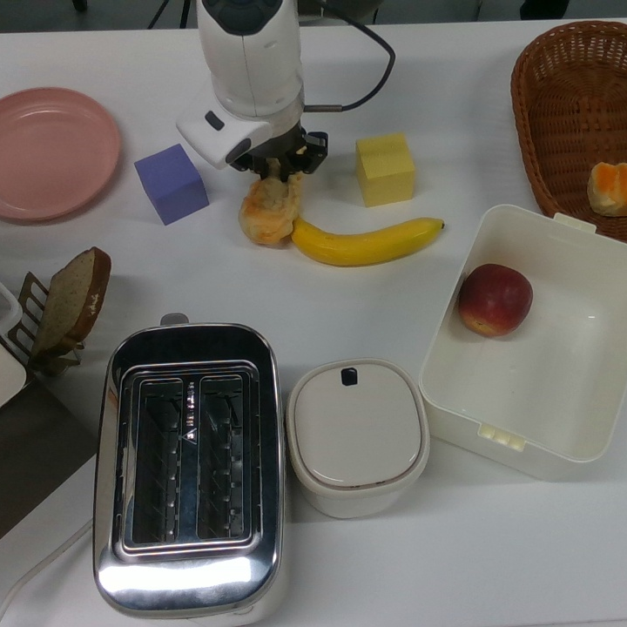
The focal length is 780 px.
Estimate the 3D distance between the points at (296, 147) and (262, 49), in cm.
22.8
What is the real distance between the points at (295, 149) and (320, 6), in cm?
18.9
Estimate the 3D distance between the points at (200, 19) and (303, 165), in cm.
28.6
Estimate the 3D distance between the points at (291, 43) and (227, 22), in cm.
6.3
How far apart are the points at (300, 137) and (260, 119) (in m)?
0.11
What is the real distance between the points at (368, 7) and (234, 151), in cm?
18.3
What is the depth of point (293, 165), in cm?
91.2
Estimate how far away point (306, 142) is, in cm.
86.4
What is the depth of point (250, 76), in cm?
66.7
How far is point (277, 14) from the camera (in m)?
0.62
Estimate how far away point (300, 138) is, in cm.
84.7
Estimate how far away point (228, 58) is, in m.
0.65
